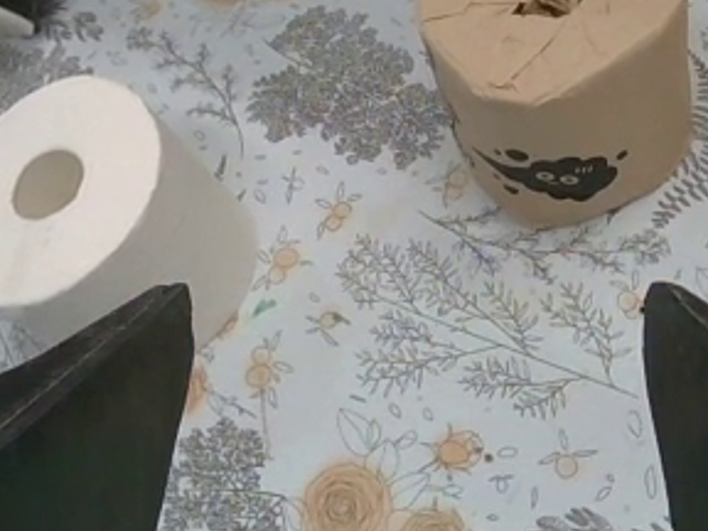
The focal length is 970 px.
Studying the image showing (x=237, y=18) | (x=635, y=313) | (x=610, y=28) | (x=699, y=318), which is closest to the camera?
(x=699, y=318)

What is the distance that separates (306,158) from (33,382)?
16.20 inches

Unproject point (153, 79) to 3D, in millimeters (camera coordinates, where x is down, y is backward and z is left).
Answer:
(-110, -569, 117)

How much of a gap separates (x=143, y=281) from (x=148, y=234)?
0.02m

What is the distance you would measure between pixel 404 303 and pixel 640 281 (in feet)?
0.36

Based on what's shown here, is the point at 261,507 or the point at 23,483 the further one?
the point at 261,507

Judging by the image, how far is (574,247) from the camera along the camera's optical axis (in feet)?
1.45

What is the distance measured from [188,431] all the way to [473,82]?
8.64 inches

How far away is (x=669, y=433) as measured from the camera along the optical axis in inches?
5.25

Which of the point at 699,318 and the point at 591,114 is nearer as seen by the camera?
the point at 699,318

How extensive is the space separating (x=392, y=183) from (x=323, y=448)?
0.442ft

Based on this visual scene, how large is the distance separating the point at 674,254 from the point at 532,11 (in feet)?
0.42

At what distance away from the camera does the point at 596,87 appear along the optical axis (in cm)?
35.4

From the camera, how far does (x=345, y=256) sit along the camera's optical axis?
479 millimetres

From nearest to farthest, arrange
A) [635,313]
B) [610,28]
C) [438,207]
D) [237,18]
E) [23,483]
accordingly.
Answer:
1. [23,483]
2. [610,28]
3. [635,313]
4. [438,207]
5. [237,18]

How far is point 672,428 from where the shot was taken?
0.13 metres

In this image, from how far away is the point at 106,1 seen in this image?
2.001ft

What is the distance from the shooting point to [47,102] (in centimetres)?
44.5

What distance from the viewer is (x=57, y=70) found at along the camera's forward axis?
0.60 metres

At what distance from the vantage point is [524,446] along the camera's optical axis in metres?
0.41

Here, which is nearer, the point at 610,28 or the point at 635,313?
the point at 610,28

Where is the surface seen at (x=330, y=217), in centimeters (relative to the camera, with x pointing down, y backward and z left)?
(-2.5, -49.0, 1.1)

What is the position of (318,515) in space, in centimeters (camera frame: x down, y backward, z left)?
(10.7, -43.2, 1.5)
